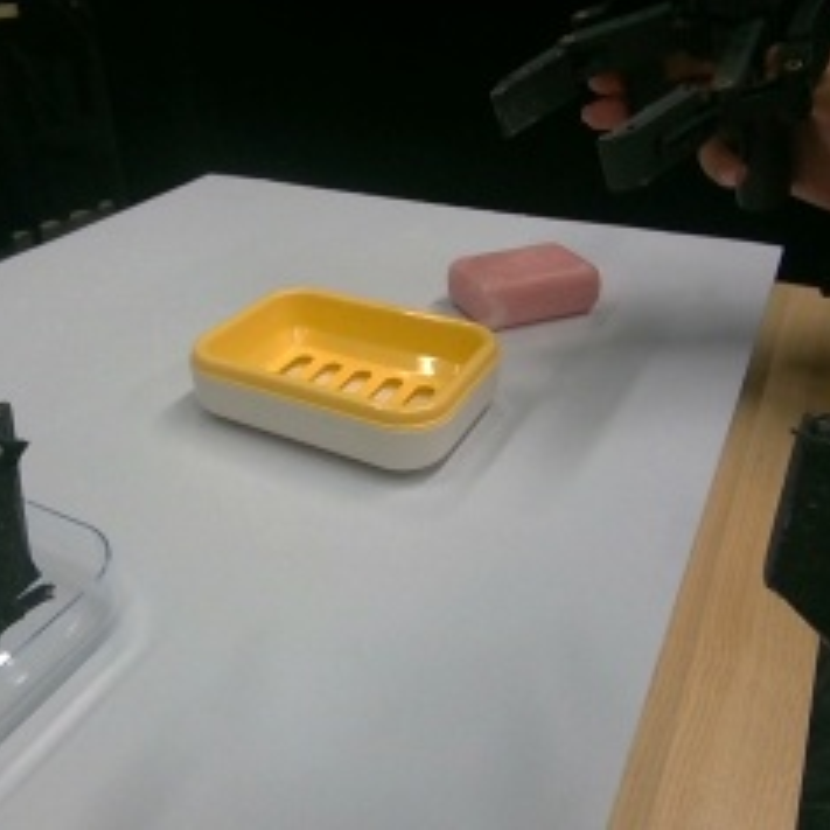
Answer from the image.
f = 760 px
what length is the pink soap bar
(in centimeters)
=> Approx. 8.2cm.
